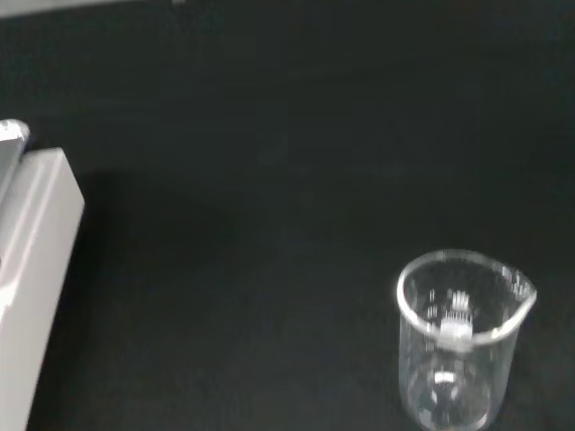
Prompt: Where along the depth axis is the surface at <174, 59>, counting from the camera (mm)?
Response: Maybe 671 mm.

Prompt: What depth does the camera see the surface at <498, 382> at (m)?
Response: 0.284 m, roughly.

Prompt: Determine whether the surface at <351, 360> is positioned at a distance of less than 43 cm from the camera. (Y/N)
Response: Y

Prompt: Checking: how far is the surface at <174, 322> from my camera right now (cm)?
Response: Looks like 36.5 cm.

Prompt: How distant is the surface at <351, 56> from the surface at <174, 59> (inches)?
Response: It's about 7.6 in.

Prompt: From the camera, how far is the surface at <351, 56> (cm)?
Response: I'd say 63.4 cm.

